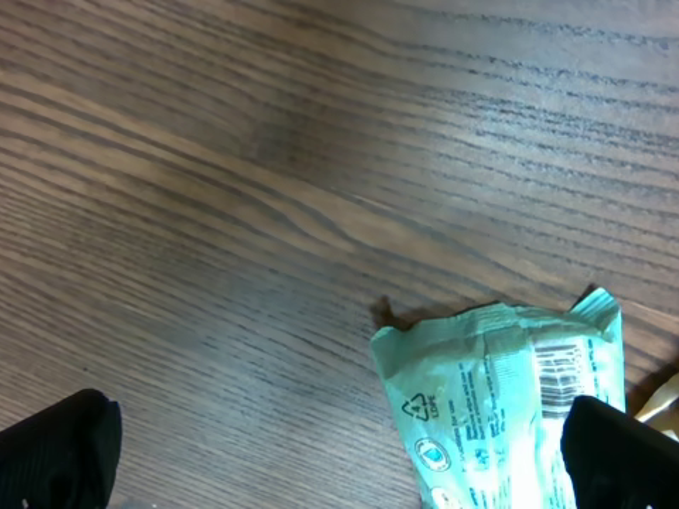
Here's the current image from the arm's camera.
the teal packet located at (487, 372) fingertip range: 7.2 cm.
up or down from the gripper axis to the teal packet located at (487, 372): Down.
